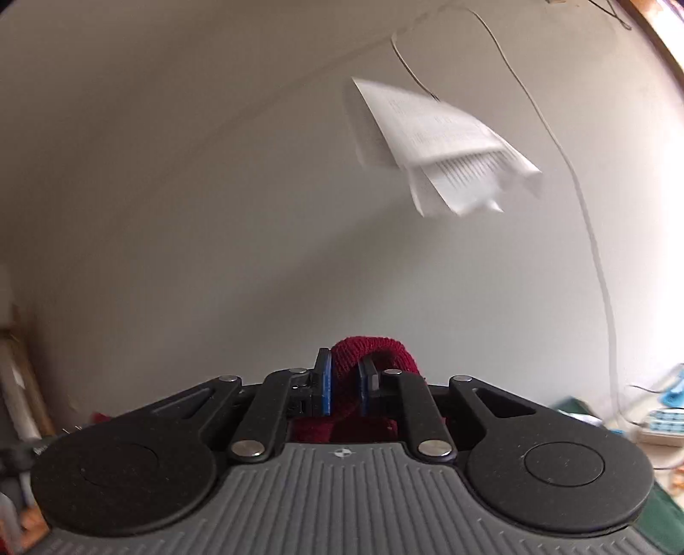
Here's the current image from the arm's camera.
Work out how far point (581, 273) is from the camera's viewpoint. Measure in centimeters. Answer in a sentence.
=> The distance between the camera and point (581, 273) comes out to 59.3 cm.
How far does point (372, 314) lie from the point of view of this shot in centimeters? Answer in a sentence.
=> From the viewpoint of this photo, point (372, 314) is 73.4 cm away.
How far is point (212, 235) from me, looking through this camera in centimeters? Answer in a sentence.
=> The camera sees point (212, 235) at a depth of 81.9 cm.
